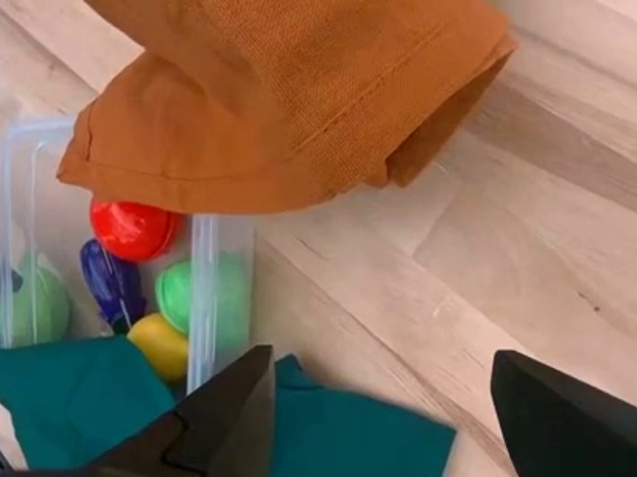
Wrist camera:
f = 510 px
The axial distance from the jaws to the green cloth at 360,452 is 135 millimetres.
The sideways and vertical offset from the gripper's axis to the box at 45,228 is 209 millimetres left and 27 millimetres down.
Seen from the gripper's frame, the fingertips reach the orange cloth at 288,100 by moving 20 millimetres left, 55 millimetres up and 13 millimetres forward.
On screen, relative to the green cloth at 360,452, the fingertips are higher.
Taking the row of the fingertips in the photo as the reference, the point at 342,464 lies below it.
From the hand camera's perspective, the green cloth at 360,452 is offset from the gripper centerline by 130 millimetres down.
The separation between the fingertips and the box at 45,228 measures 319 millimetres.
